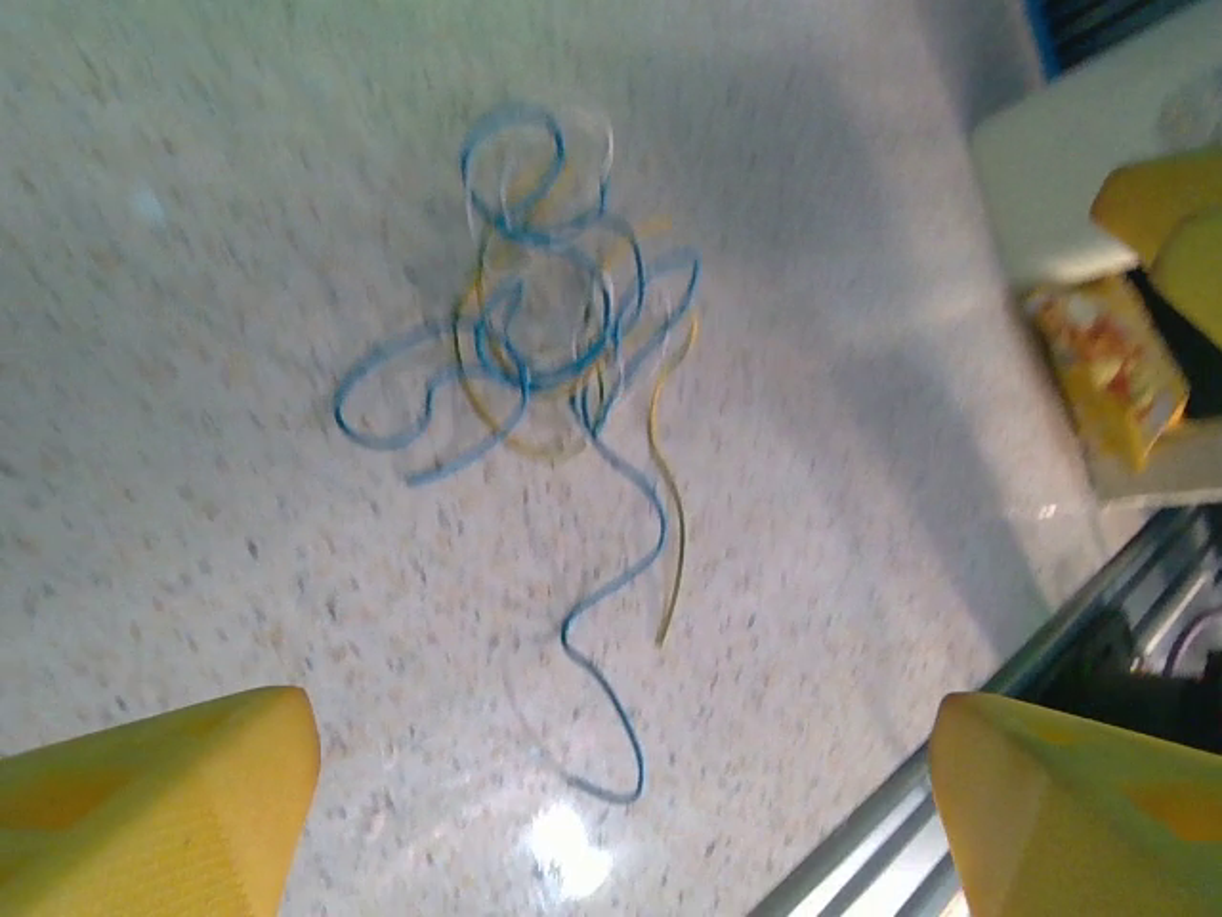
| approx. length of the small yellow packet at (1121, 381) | 4.3 in |
